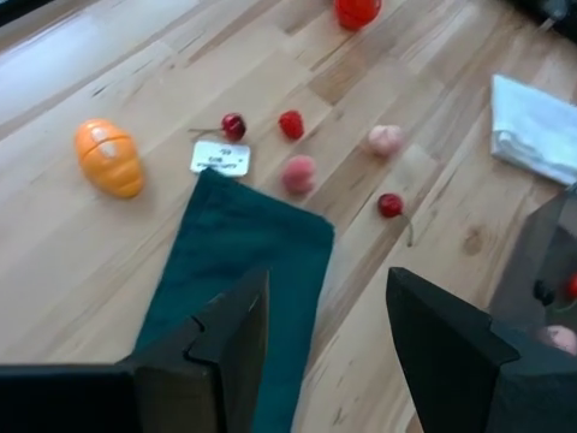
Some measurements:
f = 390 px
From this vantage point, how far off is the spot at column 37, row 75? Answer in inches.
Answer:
13.8 in
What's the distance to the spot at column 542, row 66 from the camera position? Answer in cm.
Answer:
52.9 cm
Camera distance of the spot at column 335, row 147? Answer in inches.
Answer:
15.5 in
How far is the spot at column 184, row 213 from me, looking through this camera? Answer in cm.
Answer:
31.5 cm
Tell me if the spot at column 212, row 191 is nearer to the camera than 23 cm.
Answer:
nope
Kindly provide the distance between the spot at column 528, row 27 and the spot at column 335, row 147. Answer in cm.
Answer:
40.5 cm
